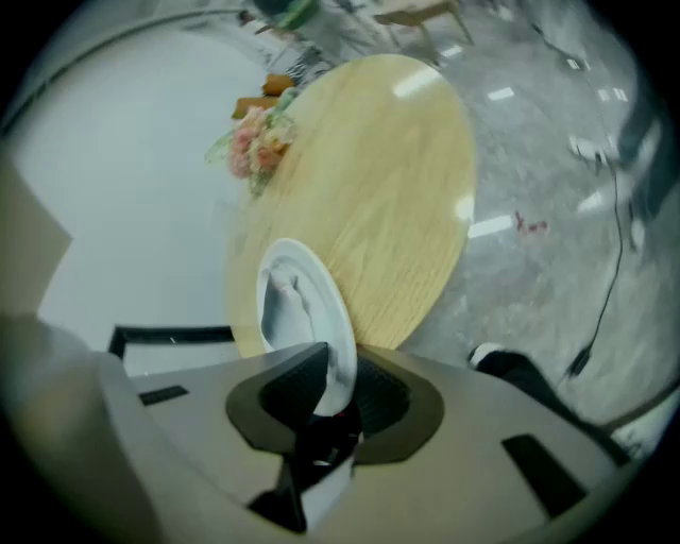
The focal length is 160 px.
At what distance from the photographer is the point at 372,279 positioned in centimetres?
10.3

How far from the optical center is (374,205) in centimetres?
10.9

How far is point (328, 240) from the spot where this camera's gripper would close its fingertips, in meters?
0.082

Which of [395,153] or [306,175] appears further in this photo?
[306,175]

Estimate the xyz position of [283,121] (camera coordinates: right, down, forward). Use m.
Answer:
(-0.097, -0.253, 0.213)

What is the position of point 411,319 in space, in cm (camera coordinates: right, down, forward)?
(4.1, 2.9, 8.3)

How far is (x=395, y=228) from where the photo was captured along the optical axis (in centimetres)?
9.6

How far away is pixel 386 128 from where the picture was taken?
107 millimetres

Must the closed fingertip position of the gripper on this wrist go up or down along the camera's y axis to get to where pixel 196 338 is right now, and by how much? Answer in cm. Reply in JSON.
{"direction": "down", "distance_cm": 15.5}

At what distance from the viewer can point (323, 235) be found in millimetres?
142

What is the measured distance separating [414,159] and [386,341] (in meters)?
0.119

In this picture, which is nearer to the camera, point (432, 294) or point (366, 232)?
point (432, 294)

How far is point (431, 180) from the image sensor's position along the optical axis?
8.2 cm

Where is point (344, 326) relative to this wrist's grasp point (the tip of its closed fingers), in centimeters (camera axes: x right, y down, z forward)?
(1.1, -1.5, -0.6)

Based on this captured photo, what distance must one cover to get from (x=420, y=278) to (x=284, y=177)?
23.8 cm

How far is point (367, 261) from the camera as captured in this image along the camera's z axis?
10.8cm

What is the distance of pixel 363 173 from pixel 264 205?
212 mm

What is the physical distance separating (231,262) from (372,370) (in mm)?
425

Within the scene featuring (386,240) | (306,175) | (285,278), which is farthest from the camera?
(306,175)

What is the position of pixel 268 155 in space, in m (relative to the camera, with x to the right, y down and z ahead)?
(-0.122, -0.193, 0.231)

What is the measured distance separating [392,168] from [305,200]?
0.102 m

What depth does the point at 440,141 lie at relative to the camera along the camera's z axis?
0.255 ft

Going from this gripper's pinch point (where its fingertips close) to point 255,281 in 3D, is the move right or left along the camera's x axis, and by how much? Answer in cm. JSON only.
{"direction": "left", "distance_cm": 12.5}

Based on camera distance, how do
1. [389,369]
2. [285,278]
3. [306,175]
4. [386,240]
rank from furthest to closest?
[306,175]
[285,278]
[386,240]
[389,369]

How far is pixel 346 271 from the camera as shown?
0.118 meters

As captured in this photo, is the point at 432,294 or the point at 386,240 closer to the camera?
the point at 432,294

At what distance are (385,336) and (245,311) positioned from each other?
25.7 cm
